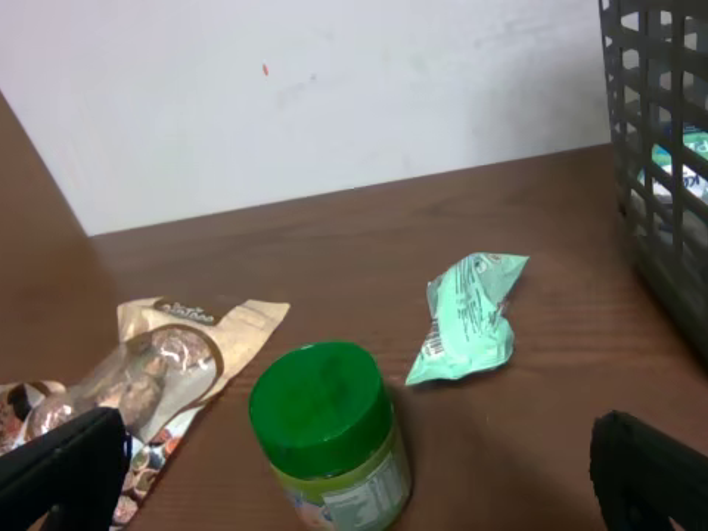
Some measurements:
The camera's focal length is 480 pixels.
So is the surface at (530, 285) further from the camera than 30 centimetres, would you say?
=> Yes
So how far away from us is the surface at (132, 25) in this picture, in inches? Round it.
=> 22 inches from the camera.
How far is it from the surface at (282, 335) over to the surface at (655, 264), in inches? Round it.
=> The distance is about 11 inches.
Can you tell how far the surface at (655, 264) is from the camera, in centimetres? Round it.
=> Roughly 31 centimetres from the viewpoint.
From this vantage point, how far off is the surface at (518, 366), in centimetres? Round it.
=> Approximately 32 centimetres.
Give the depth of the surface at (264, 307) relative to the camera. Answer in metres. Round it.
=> 0.45 metres or so.
